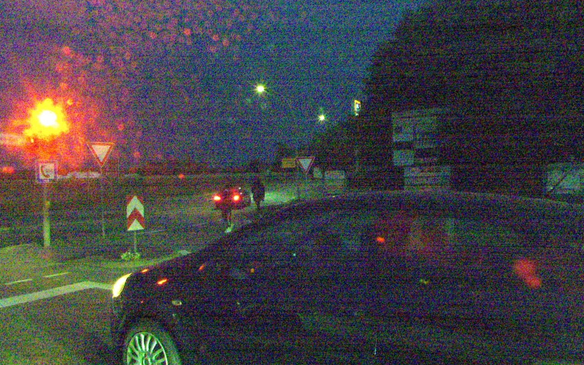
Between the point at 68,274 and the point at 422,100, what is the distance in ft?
71.9

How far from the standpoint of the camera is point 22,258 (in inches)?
387

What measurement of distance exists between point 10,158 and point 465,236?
12.1m

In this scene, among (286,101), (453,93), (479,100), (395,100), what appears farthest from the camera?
(286,101)

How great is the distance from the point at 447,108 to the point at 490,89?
2355 mm

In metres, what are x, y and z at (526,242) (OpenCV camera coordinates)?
(1.10, 0.27, 2.13)

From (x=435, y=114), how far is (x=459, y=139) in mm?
3509

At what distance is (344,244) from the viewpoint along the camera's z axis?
2.88 meters

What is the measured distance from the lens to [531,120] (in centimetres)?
1886

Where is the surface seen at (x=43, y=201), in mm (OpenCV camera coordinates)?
(-19095, 1421, 32999)

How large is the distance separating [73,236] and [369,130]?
1897 cm

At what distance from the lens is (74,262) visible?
9284mm

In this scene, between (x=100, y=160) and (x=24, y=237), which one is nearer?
(x=100, y=160)

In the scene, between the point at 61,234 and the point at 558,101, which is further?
the point at 558,101

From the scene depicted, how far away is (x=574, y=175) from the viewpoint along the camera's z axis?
1963 centimetres

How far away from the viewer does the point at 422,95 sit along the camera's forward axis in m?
25.3

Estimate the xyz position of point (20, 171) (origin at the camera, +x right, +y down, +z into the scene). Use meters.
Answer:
(-7.09, -0.27, 11.20)

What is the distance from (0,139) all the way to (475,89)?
70.4 ft

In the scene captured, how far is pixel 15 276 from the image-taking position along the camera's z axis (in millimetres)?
7696

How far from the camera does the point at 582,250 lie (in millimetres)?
2012

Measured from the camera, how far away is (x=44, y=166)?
11540 mm

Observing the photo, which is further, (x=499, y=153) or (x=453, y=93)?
(x=453, y=93)

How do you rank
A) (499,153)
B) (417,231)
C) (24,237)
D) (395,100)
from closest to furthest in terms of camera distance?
(417,231)
(24,237)
(499,153)
(395,100)
